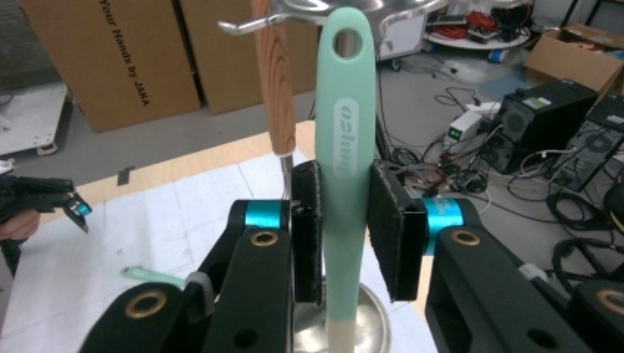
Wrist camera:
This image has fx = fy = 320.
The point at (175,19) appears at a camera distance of 1.64 metres.
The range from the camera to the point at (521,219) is 1.34 metres.
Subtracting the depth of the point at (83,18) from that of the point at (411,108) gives 0.53 metres.
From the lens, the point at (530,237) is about 1.27 metres away.
